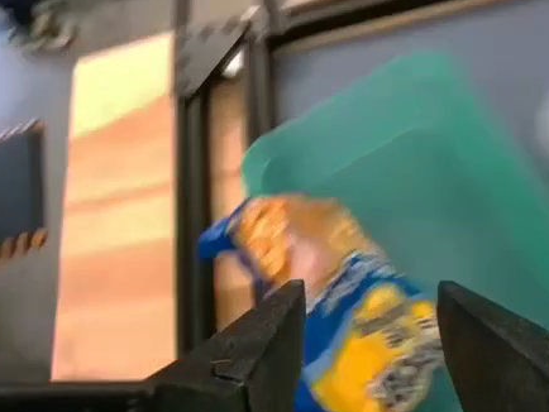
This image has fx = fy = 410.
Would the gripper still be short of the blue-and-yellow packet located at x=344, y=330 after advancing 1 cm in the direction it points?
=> yes
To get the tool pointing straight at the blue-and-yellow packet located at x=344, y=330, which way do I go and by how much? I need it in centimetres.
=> left 0.7 cm / down 3.2 cm
